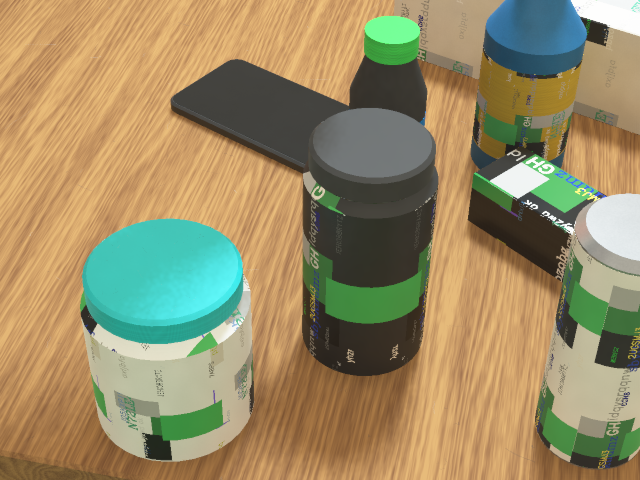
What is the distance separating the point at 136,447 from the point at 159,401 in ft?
0.13

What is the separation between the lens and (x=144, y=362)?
1.637ft

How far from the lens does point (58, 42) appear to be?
0.84m

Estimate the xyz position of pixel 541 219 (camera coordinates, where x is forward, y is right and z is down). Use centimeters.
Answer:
(64.1, 12.5, -1.2)

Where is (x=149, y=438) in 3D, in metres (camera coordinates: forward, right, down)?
(0.533, -0.080, 0.093)

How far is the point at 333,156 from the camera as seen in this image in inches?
20.48

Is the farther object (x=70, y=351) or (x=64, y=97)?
(x=64, y=97)

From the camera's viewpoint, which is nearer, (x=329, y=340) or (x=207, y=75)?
(x=329, y=340)

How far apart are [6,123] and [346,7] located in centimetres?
28.3

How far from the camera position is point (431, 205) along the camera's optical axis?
1.753 feet

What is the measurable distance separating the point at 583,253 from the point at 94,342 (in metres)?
0.22

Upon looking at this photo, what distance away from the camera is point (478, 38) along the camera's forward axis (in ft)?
2.60

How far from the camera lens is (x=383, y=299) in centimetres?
55.2

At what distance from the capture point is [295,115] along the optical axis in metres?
0.76

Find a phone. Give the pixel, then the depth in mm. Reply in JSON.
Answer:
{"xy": [257, 110], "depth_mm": 766}

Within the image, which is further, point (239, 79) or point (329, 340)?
point (239, 79)

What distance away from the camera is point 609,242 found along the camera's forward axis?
18.60 inches

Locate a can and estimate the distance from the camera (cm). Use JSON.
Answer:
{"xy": [596, 342], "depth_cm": 49.4}

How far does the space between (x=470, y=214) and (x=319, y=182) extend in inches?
7.39
